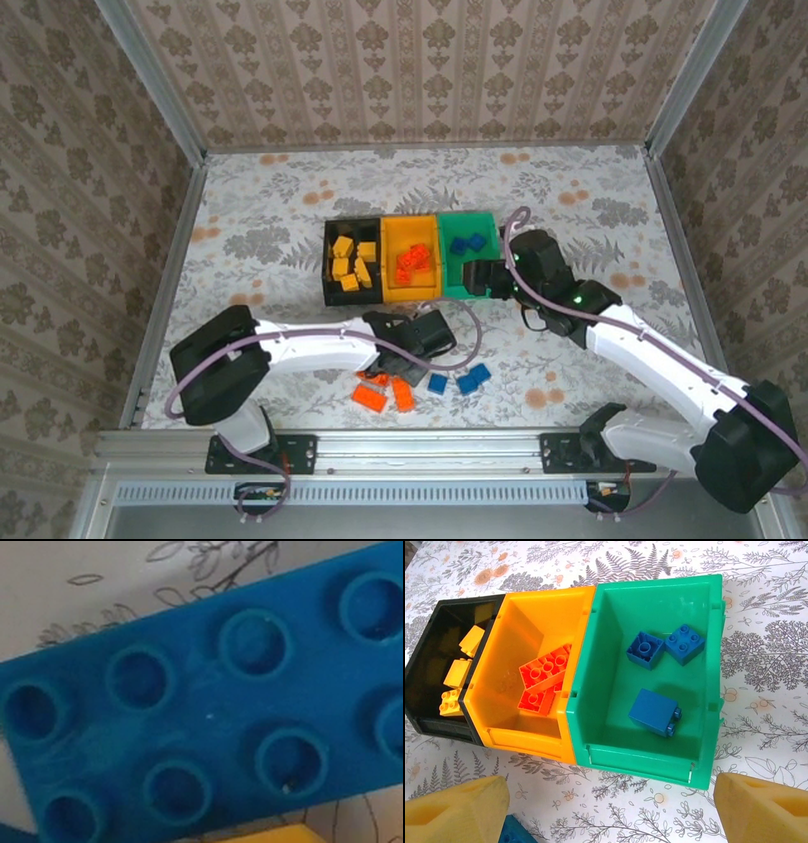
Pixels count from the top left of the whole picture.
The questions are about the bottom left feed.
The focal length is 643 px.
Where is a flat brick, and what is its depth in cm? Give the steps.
Location: (231, 702)
Edges: (200, 600), (262, 818)
Span in pixels = sqrt((262 - 200)**2 + (818 - 600)**2) = 227 px
Real span ~ 3.1 cm
Distance from the camera = focal length * real span / span in pixels = 643 * 3.1 / 227 = 8.8 cm
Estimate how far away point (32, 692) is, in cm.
9.2
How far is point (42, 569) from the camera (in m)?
0.108
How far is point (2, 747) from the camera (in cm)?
11.3
